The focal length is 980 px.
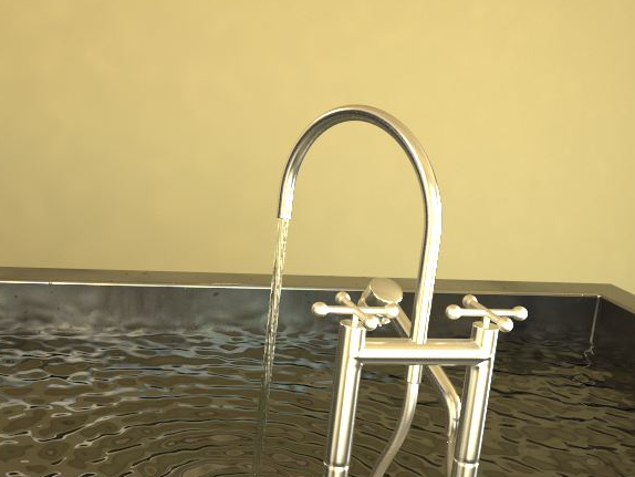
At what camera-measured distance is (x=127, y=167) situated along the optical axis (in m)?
4.30

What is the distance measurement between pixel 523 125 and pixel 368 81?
85cm

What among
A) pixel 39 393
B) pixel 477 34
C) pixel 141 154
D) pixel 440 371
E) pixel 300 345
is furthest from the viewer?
pixel 477 34

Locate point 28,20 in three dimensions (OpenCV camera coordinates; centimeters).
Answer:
(-122, -92, 402)

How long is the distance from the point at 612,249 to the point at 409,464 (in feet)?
12.8

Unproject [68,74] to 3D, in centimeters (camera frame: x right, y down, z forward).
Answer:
(-107, -70, 412)

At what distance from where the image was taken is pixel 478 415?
1162 mm

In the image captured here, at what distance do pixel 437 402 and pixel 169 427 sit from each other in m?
0.53

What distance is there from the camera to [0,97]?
13.3ft

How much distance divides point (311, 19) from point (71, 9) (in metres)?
1.08

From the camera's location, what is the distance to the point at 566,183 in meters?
5.04

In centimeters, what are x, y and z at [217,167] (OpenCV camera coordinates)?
(-46, -32, 444)

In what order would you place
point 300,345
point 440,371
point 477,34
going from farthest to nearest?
point 477,34 → point 300,345 → point 440,371

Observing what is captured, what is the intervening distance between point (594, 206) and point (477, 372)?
13.7ft

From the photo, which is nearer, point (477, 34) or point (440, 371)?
point (440, 371)

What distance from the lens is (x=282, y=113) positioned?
14.7 ft

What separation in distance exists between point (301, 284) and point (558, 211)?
3.23 meters

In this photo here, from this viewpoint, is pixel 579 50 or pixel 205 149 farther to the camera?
pixel 579 50

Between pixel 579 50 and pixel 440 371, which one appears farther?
pixel 579 50

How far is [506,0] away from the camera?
4.70m

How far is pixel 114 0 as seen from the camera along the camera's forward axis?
4.11m

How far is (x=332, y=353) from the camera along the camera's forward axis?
6.72ft

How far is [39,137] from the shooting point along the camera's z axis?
13.6 ft
